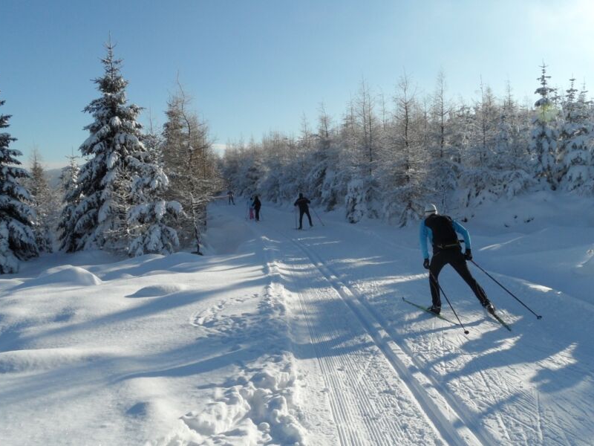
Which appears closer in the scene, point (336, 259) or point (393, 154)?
point (336, 259)

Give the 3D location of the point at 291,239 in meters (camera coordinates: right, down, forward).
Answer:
(-0.26, 0.79, 17.10)

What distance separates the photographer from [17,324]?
5.34 metres

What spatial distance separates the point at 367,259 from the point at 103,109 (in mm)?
14736

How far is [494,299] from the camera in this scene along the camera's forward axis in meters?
7.06

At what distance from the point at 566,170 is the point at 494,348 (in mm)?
24926

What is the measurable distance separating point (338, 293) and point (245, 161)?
6456cm

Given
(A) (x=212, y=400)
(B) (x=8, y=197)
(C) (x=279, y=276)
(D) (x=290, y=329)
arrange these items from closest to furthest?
(A) (x=212, y=400) → (D) (x=290, y=329) → (C) (x=279, y=276) → (B) (x=8, y=197)

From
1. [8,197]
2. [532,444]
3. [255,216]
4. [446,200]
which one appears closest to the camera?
[532,444]

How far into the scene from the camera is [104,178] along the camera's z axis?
1706 cm

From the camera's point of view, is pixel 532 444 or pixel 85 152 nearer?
pixel 532 444

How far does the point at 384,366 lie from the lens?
14.7 ft

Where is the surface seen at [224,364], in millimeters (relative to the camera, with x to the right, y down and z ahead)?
(-892, 1745, 4448)

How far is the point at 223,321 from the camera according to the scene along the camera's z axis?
19.5 ft

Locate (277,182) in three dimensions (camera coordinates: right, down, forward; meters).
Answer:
(-2.81, -5.84, 51.83)

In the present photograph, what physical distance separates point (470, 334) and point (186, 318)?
450cm

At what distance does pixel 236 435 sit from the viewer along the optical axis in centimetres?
309

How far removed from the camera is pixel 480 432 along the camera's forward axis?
10.4 feet

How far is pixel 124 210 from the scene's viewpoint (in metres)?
16.8

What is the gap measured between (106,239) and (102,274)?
25.8ft

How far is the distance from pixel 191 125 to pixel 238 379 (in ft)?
55.9

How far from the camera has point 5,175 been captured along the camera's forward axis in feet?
57.3
